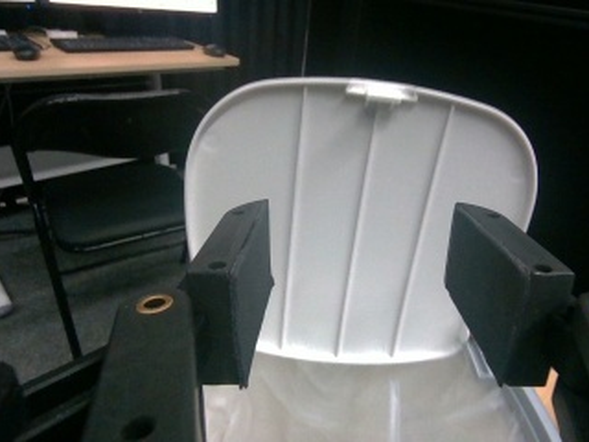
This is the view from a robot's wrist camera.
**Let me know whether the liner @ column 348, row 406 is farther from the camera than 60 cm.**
no

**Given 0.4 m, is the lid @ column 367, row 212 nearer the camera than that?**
yes

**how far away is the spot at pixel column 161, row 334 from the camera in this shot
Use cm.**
6.5 cm

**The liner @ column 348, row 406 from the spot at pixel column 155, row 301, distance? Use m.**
0.262 m

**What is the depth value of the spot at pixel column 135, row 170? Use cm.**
129.0 cm

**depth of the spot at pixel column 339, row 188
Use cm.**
19.0 cm

